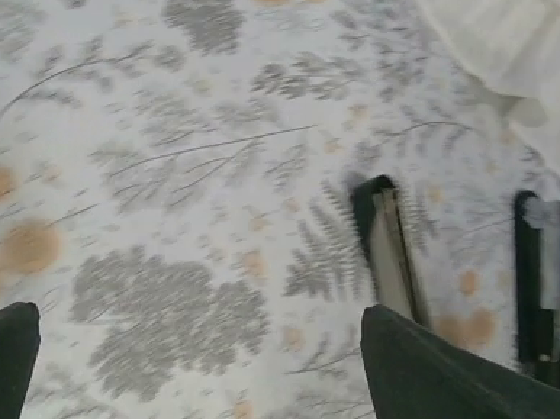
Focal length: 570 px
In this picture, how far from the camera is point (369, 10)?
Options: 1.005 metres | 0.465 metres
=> 0.465 metres
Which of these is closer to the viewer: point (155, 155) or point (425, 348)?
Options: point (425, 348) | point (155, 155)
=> point (425, 348)
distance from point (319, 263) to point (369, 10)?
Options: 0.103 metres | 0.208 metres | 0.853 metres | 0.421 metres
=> 0.208 metres
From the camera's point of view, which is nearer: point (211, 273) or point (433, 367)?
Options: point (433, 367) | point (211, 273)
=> point (433, 367)
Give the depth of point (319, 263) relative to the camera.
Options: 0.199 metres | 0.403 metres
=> 0.403 metres
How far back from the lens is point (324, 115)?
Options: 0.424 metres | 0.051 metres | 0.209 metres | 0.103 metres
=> 0.424 metres
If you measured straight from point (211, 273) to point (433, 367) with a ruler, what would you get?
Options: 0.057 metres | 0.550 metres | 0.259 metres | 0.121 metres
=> 0.259 metres
